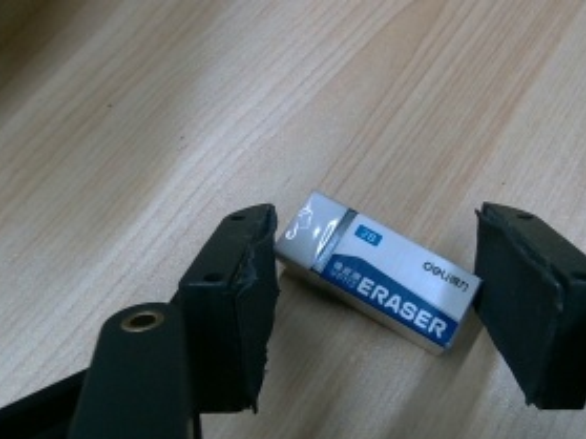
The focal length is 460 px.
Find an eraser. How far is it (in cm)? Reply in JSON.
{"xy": [406, 286], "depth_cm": 9.5}
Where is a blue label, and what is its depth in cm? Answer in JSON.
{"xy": [351, 274], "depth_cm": 9.7}
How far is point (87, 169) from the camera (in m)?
0.117
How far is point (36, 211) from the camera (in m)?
0.113
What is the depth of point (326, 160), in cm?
11.9
